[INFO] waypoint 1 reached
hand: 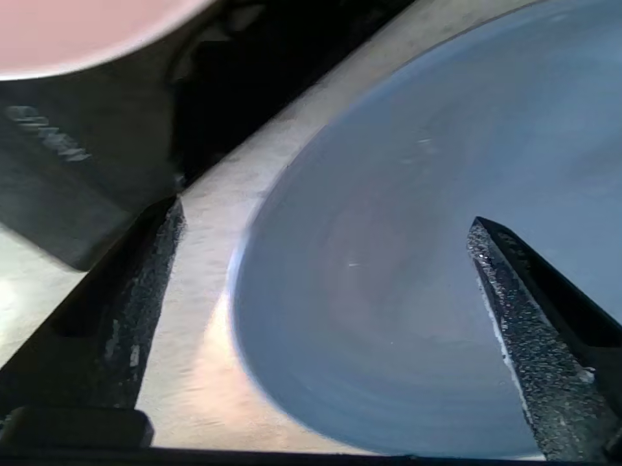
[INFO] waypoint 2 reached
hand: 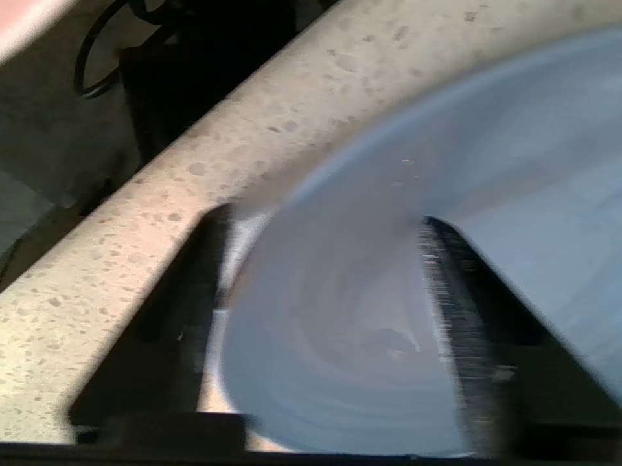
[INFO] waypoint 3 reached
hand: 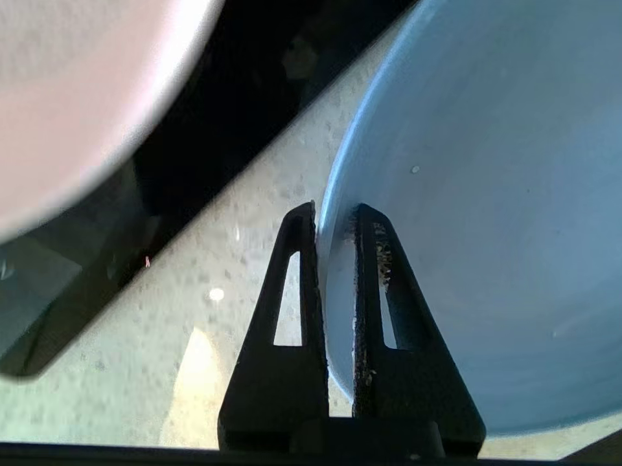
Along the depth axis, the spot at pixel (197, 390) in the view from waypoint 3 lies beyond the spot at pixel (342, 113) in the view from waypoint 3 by 5 cm.
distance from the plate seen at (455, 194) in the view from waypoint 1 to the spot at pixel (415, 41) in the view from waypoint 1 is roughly 6 cm
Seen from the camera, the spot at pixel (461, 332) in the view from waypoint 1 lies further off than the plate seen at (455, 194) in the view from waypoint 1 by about 5 cm.
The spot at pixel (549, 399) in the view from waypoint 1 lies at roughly 8 cm from the camera.
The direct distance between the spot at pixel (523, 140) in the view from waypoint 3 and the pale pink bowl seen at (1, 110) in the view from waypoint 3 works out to 16 cm.
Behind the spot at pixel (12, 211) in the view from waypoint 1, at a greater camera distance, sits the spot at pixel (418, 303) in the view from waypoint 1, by 4 cm.
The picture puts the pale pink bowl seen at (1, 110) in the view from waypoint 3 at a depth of 11 cm.
